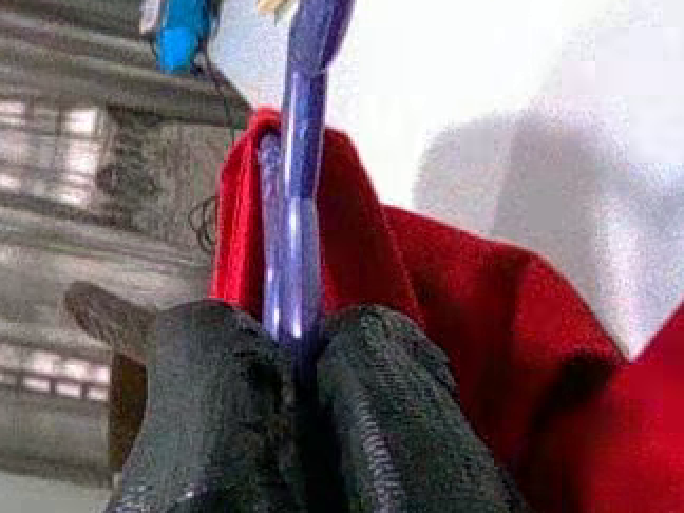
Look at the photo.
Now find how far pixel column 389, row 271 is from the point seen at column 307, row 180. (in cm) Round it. Around 8 centimeters
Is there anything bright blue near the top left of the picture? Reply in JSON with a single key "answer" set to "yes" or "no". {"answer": "yes"}
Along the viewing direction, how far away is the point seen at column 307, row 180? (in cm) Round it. Around 10 centimeters
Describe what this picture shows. Two black gripper fingers are close around a shiny purple-blue hanger-like piece with red fabric draped over it, in front of a white surface and a blurry grey background.
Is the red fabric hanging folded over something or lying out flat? It is folded over a purple-blue hanger-like piece.
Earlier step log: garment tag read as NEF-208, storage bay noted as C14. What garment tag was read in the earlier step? NEF-208
